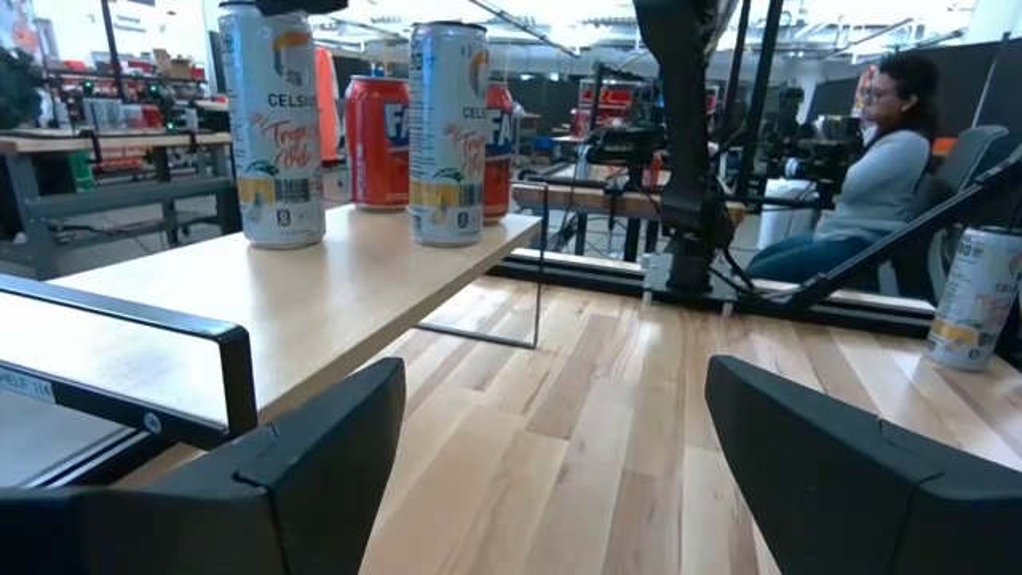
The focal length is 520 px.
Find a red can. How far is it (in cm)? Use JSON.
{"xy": [377, 95], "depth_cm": 46.0}
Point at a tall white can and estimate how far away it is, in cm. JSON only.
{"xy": [981, 288], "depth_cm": 54.5}
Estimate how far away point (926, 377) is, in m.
0.554
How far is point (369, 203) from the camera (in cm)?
50.0
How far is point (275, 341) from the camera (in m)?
0.231
